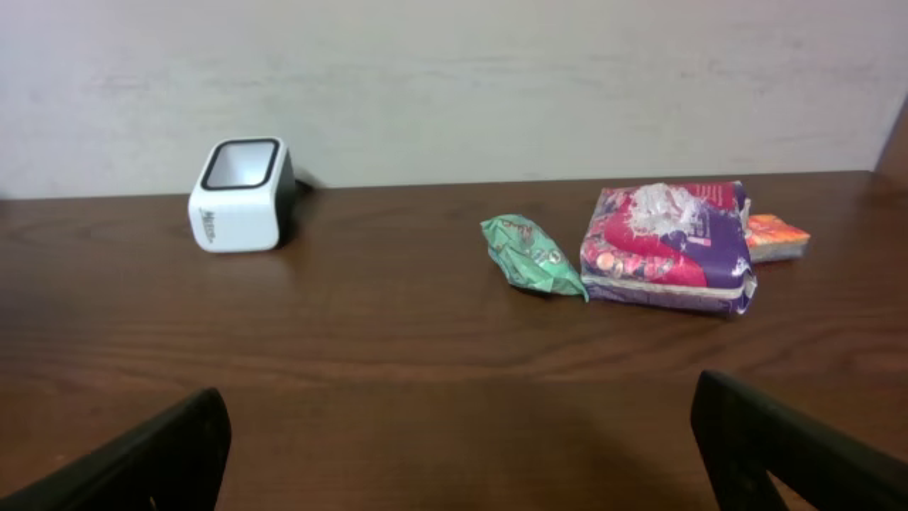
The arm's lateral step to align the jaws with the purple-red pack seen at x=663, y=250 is 164 mm to the right.
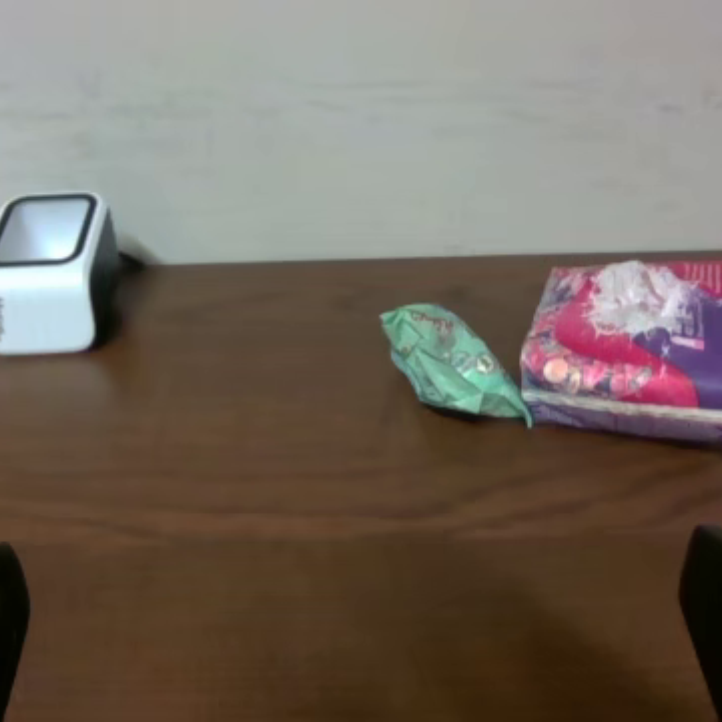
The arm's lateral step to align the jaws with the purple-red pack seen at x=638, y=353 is 163 mm to the right.
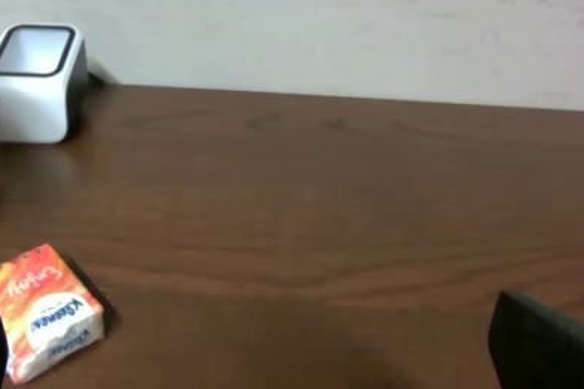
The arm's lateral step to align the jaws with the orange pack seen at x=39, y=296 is 112 mm to the left.
